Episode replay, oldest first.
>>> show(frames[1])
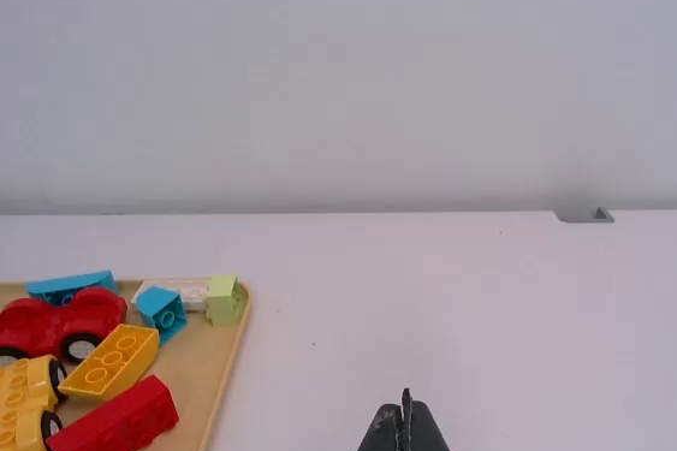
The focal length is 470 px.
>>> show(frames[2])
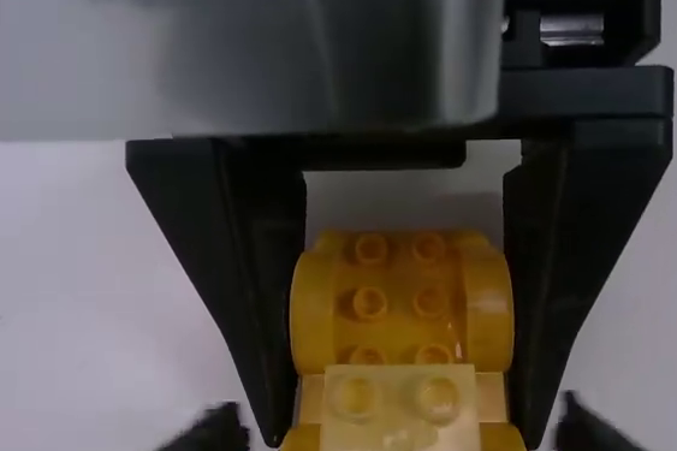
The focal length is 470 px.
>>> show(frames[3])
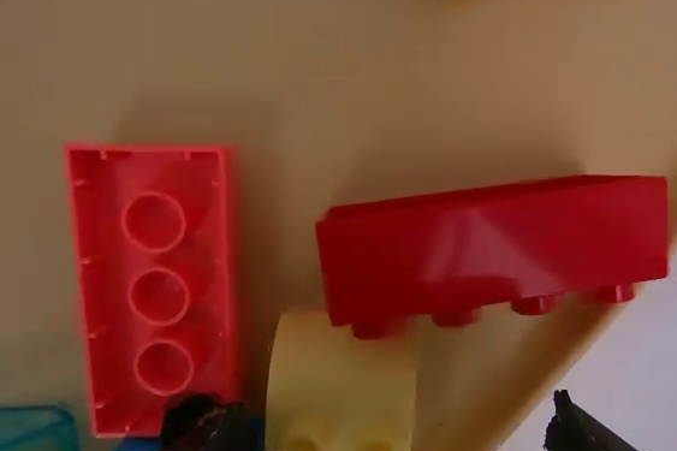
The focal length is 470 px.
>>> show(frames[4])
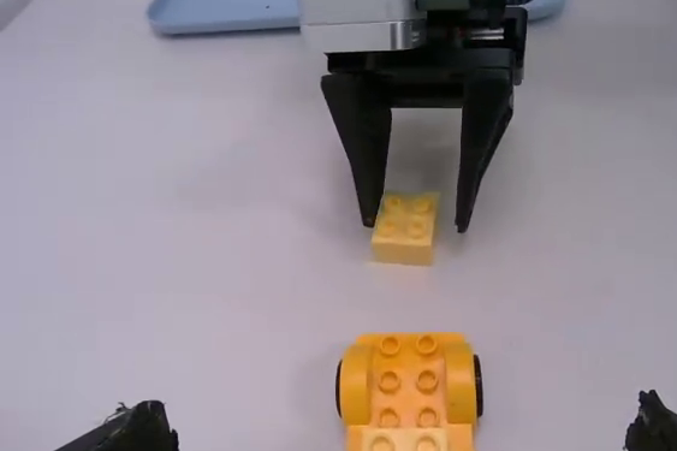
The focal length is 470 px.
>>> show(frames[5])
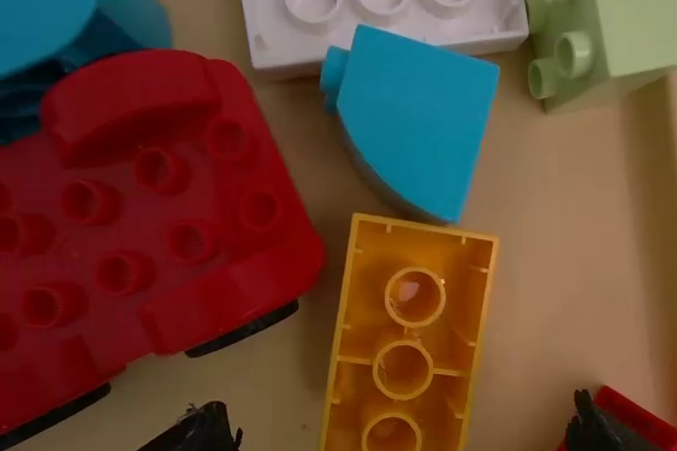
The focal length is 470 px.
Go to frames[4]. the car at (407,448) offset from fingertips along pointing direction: 5 cm
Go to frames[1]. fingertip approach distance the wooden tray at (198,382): 19 cm
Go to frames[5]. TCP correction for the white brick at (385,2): 0 cm to the left; 8 cm up
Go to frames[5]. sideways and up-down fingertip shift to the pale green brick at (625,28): 5 cm to the right; 7 cm up
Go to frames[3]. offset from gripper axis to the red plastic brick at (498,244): 2 cm to the right; 4 cm up
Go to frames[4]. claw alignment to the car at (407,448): 0 cm to the right; 6 cm down
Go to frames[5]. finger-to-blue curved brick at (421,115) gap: 6 cm
